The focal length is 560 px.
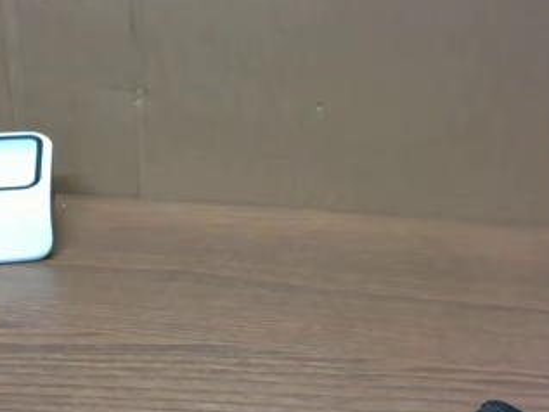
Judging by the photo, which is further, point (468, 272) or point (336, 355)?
point (468, 272)

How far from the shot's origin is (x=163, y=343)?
1.323ft

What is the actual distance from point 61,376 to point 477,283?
0.360 metres

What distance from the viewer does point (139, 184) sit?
0.642 meters

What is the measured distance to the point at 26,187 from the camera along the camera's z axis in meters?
0.490

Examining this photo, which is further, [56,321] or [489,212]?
[489,212]

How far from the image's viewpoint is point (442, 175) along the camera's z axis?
62.2cm

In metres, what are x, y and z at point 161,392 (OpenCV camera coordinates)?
(-0.074, 0.122, 0.358)

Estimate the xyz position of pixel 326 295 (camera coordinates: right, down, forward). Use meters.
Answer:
(0.043, 0.076, 0.484)

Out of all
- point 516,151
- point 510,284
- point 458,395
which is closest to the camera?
point 458,395

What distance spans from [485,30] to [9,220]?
1.563 ft

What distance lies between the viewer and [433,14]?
560 mm

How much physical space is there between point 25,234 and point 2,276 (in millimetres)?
42

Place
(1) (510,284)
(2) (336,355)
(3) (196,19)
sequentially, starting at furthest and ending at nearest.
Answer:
(3) (196,19), (1) (510,284), (2) (336,355)

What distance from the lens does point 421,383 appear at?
38.9 cm

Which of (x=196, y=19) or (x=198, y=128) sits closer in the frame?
(x=196, y=19)

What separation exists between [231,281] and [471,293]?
20.6 cm

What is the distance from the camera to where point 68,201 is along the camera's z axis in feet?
2.057

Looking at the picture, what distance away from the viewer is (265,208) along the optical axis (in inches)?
25.36

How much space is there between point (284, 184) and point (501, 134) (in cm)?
22.4

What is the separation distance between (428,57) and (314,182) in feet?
0.554

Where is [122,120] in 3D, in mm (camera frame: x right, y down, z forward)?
(-171, -96, 614)

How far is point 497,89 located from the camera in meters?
0.585
